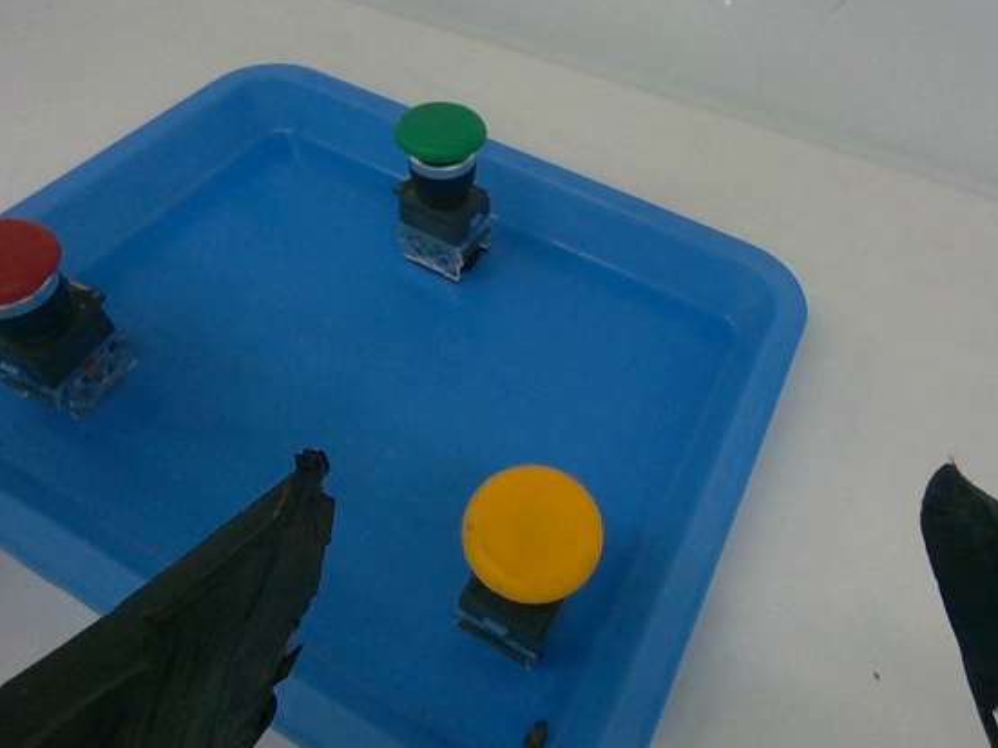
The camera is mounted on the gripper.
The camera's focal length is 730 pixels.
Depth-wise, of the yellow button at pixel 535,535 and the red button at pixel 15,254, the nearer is the yellow button.
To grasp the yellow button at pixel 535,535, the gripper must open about 4 centimeters.
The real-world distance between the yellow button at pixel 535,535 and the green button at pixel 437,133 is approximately 17 centimeters.
